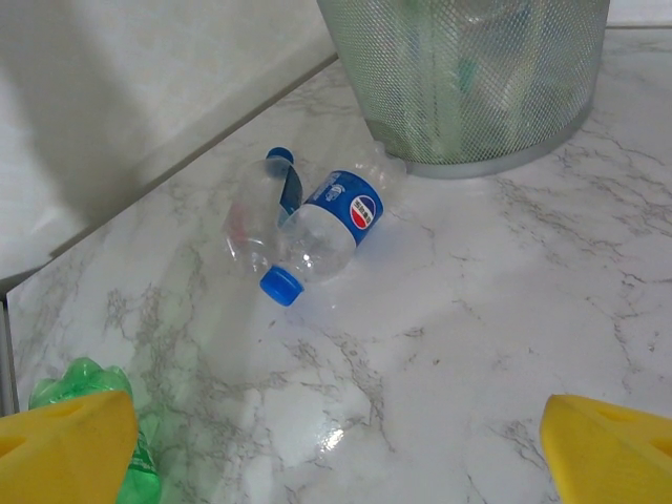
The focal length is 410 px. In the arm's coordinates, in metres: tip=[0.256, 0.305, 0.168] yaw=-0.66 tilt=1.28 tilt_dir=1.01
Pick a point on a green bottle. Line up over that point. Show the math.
Green bottle: pixel (85, 378)
Going straight down, the gripper lands: below the picture
Gap right in the picture ≈ -0.216 m
Gap up in the picture ≈ 0.104 m
Picture right, in the arm's axes = (cos(yaw), sin(yaw)) = (cos(-0.66), sin(-0.66)) = (0.790, -0.613)
Picture up, in the arm's axes = (-sin(yaw), cos(yaw)) = (0.613, 0.790)
Move = gap right × picture right + gap up × picture up = -0.216 × (0.790, -0.613) + 0.104 × (0.613, 0.790) = (-0.107, 0.215) m
Goal = tip + move = (0.256, 0.305) + (-0.107, 0.215) = (0.149, 0.520) m
Distance to move = √((-0.107)² + 0.215²) = 0.240 m
Lined up to begin with (within 0.02 m)? 0.240 ≥ 0.02, so no
